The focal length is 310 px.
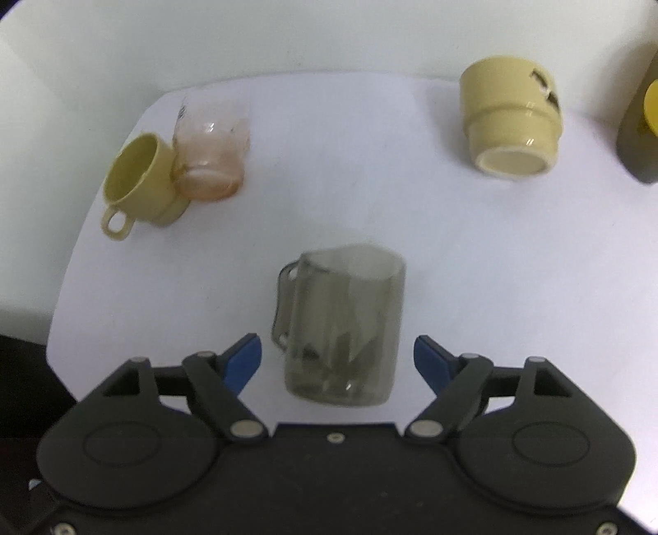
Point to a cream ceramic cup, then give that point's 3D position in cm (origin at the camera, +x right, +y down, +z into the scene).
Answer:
(510,119), at (12.1, -10.8, 16.8)

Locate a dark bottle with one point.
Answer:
(642, 135)

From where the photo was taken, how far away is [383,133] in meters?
0.27

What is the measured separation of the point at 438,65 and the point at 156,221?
34.0 centimetres

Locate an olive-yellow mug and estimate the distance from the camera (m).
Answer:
[141, 185], 0.221 m

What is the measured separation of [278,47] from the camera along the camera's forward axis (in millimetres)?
276

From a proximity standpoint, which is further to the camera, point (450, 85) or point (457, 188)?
point (450, 85)

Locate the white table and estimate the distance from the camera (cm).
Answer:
[329,173], 26.8 cm

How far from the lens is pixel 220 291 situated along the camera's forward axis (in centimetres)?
25.5

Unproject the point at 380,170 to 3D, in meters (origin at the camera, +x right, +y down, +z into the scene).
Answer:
(0.038, -0.092, 0.258)

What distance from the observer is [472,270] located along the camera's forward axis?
8.47 inches

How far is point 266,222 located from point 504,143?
0.680 ft

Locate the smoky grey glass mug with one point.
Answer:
(341, 325)

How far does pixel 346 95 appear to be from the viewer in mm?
298

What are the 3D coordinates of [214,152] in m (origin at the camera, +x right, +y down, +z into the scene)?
(-0.103, -0.103, 0.228)

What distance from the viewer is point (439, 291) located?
0.22 meters

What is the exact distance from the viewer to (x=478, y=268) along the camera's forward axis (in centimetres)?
21.4

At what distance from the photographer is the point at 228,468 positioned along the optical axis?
0.04 m

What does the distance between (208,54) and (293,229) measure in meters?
0.27

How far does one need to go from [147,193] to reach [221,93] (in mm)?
220

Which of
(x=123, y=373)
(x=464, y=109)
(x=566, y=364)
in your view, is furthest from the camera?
(x=464, y=109)

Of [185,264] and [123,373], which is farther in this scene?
[185,264]
